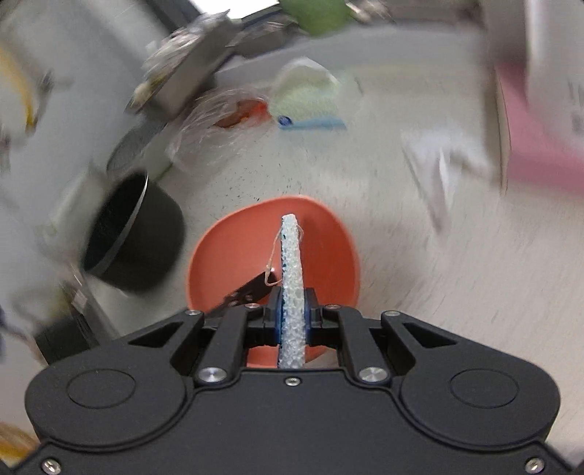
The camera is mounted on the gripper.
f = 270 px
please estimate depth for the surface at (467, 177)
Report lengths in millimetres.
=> approximately 260 mm
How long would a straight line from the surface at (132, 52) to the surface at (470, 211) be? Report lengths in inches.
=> approximately 32.9 in
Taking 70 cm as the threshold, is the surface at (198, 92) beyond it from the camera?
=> no
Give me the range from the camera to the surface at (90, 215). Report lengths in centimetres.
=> approximately 49.3 cm
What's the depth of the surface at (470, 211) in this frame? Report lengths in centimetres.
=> approximately 24.2 cm
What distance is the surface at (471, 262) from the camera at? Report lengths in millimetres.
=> approximately 219 mm
